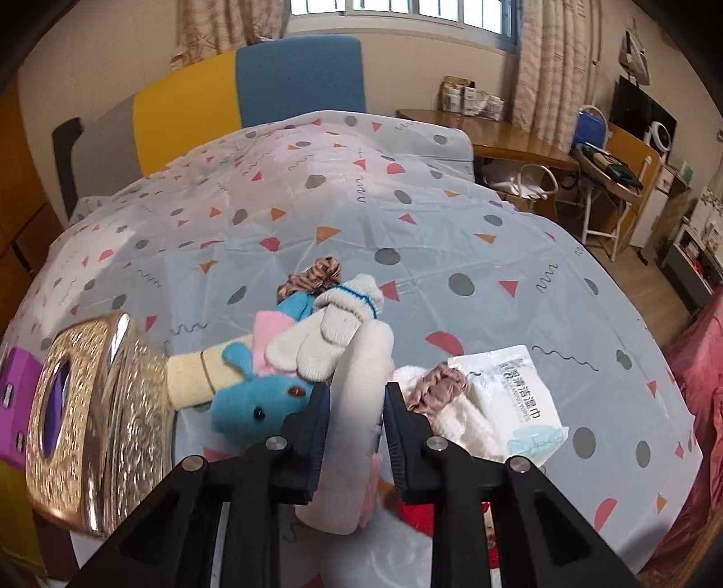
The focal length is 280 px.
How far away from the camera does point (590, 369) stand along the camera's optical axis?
0.700ft

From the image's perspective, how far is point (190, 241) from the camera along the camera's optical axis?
1.268ft

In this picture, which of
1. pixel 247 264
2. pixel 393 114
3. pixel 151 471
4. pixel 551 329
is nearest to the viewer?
pixel 151 471

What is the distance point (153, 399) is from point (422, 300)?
10.56 inches

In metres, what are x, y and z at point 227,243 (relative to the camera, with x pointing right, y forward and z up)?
(-0.183, 0.361, 0.105)

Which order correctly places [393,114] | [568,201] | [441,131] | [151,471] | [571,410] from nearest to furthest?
[151,471]
[571,410]
[441,131]
[393,114]
[568,201]

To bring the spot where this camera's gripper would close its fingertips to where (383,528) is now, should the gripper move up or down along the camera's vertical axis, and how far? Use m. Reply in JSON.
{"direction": "down", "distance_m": 0.113}

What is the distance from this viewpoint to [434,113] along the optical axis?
85.0cm

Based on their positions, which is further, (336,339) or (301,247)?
(301,247)

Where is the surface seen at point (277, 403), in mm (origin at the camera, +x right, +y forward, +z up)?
(-46, 153, -51)

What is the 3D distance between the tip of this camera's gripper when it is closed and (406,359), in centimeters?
12.0

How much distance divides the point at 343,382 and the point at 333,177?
0.352 m

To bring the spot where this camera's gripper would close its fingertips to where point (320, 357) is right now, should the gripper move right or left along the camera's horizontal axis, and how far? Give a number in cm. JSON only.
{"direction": "left", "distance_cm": 2.4}

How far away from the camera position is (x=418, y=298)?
0.283 metres

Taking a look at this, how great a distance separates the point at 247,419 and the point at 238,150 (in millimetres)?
660

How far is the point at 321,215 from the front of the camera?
340mm

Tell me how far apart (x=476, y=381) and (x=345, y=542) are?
157 millimetres

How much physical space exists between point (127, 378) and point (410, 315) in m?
0.254

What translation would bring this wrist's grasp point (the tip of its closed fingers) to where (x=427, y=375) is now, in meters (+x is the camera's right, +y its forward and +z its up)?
(0.052, 0.065, -0.007)

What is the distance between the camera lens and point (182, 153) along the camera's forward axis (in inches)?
25.03

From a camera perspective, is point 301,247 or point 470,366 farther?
point 301,247

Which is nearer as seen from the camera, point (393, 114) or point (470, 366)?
point (470, 366)

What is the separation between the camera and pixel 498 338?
249 millimetres

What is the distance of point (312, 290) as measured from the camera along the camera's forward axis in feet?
0.840

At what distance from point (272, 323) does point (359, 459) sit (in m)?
0.137

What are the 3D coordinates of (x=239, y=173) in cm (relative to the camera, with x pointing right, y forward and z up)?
(-22.8, 45.9, 28.0)

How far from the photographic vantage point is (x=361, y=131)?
0.541 meters
